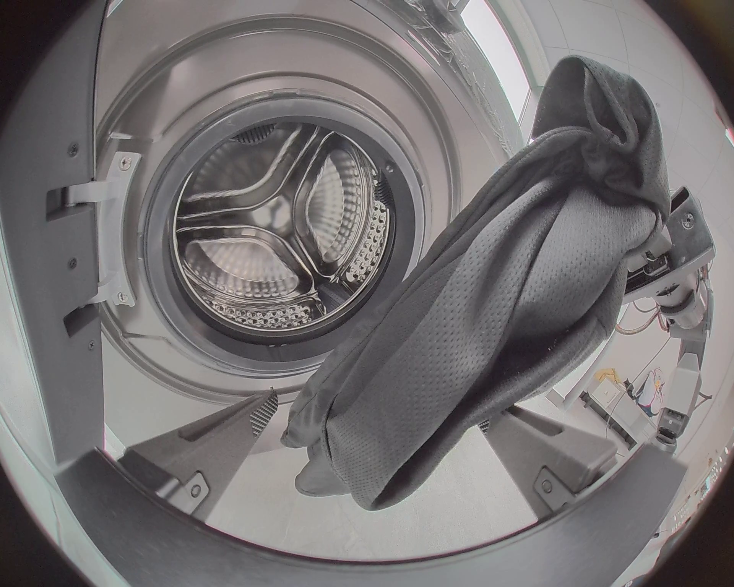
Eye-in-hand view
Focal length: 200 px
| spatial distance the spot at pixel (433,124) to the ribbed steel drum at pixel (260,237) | 398 millimeters |
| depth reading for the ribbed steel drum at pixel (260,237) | 408 millimeters |
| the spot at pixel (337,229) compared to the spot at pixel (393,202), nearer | the spot at pixel (393,202) |
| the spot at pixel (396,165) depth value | 187 millimeters |
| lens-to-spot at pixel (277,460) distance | 349 millimeters |
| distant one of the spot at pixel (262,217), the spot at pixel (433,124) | the spot at pixel (262,217) |
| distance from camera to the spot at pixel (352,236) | 543 millimeters |
